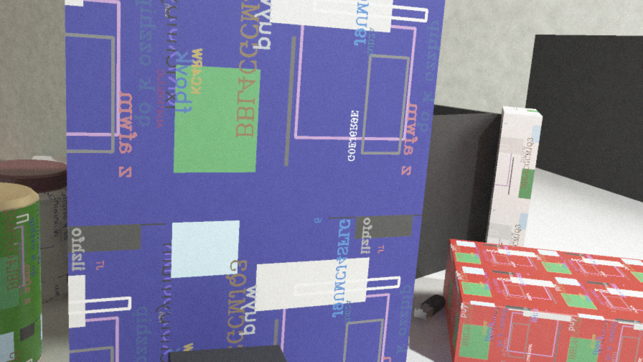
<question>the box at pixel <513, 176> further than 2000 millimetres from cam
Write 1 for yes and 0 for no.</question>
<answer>0</answer>
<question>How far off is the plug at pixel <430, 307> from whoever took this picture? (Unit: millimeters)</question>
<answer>About 568 millimetres from the camera.</answer>
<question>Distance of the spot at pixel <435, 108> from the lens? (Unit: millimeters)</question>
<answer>Roughly 768 millimetres.</answer>
